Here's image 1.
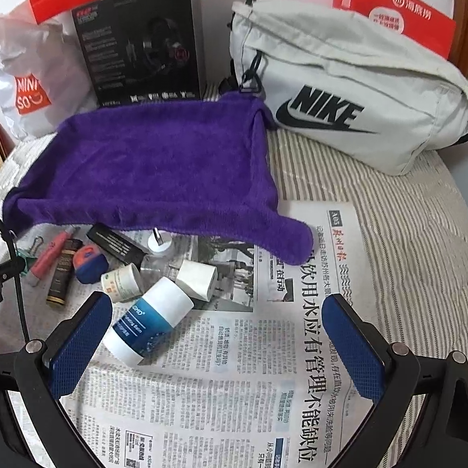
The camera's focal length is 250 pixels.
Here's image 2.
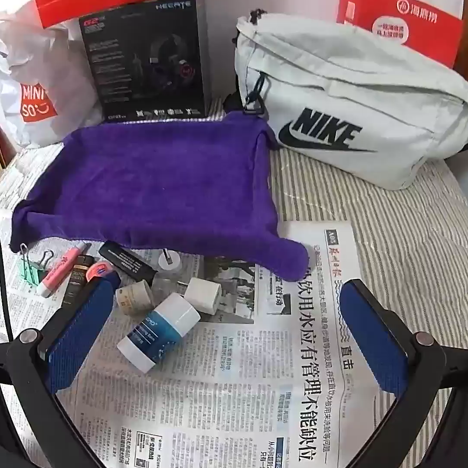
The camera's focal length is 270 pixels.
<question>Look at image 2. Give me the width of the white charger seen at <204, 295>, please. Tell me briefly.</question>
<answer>About 3.3 cm.</answer>
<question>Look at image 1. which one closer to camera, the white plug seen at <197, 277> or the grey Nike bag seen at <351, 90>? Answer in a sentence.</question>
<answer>The white plug is closer to the camera.</answer>
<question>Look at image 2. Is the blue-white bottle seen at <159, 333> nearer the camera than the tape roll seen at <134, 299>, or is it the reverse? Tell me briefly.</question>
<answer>The blue-white bottle.</answer>
